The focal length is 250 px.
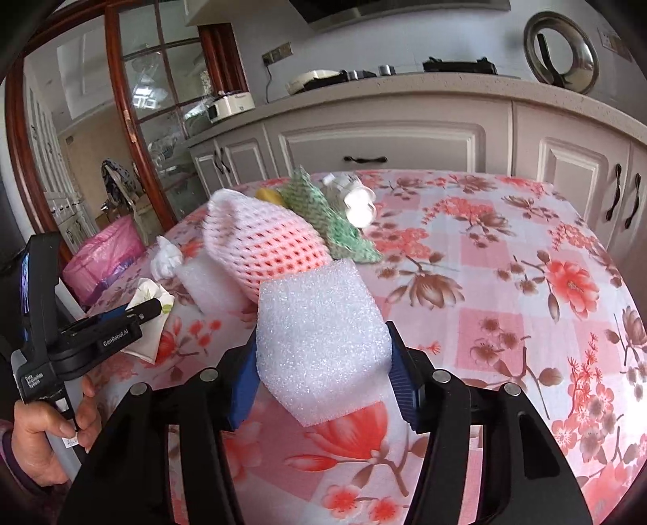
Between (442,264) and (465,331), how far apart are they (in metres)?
0.079

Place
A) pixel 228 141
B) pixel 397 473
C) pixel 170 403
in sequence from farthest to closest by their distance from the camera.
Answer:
pixel 228 141 > pixel 397 473 > pixel 170 403

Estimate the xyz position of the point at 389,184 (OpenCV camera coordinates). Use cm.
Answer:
(10.8, -14.0, 39.8)

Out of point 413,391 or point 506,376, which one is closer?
point 413,391

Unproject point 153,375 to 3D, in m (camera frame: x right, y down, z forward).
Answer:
(-0.164, 0.103, 0.178)

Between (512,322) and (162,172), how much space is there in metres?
1.690

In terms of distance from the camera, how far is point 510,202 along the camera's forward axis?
286 millimetres

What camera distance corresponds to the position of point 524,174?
0.355 metres

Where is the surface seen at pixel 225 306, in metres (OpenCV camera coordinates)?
(-0.096, 0.038, 0.223)

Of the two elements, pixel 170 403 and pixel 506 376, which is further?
pixel 506 376

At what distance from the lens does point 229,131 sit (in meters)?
0.840

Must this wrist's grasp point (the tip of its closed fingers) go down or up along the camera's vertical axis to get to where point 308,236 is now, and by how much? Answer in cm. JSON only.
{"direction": "up", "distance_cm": 6.0}

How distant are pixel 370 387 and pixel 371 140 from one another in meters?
0.579

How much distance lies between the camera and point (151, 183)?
3.712 ft

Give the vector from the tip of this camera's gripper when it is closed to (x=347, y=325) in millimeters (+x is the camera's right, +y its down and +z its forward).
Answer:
(8, -13, -31)

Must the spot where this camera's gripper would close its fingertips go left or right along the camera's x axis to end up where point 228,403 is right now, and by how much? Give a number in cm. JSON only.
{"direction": "left", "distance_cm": 3.1}

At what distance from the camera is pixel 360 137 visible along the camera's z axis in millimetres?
558

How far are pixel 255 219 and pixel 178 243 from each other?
33.6 centimetres

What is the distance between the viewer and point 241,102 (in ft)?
3.652

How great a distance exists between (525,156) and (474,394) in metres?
0.503

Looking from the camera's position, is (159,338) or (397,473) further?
(159,338)

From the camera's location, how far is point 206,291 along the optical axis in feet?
0.681

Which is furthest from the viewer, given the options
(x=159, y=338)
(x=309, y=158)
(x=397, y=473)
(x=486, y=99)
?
(x=309, y=158)

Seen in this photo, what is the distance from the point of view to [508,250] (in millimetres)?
210

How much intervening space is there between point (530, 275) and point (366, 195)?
0.675ft

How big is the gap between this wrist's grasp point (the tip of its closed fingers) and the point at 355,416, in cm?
5.7

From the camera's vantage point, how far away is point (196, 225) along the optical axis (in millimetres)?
453
